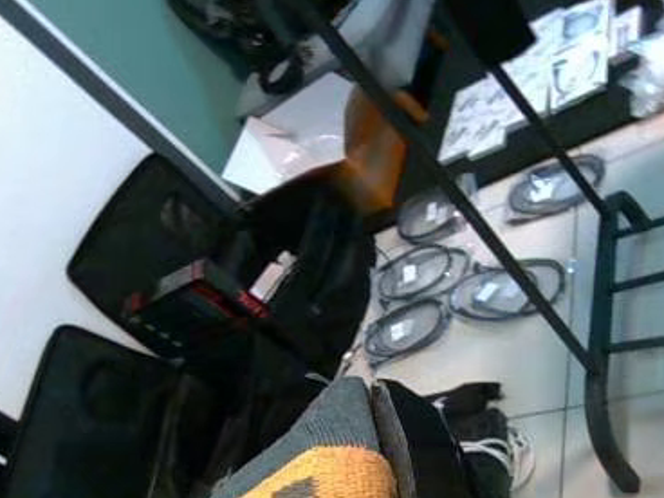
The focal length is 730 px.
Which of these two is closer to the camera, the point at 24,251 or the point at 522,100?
the point at 522,100

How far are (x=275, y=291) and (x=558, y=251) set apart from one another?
21.14 inches

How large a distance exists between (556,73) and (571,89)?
8.2 centimetres

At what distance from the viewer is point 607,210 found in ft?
3.645

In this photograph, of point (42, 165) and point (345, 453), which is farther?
point (42, 165)

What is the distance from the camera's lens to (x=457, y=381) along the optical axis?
4.165 ft

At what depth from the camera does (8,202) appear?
1452 mm

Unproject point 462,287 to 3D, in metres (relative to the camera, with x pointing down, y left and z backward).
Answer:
(0.076, -0.250, -1.411)

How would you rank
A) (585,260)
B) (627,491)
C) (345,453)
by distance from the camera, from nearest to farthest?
(345,453) → (627,491) → (585,260)

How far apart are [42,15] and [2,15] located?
0.091m

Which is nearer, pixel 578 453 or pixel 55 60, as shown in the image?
pixel 578 453

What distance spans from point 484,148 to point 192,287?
28.14 inches

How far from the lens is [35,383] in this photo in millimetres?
1367

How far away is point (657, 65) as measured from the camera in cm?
137.9

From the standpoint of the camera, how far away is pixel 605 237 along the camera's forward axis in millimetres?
1090

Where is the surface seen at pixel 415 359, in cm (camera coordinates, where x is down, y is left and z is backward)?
(21.1, -15.8, -137.6)

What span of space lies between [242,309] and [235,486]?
132.0 centimetres

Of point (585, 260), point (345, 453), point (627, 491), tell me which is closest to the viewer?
point (345, 453)

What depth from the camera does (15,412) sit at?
1338 mm

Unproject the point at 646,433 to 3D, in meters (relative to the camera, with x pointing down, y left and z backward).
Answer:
(0.252, -0.427, -0.986)

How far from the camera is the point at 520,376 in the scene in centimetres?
118.6

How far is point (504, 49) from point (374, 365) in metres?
0.821

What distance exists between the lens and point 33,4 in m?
1.632
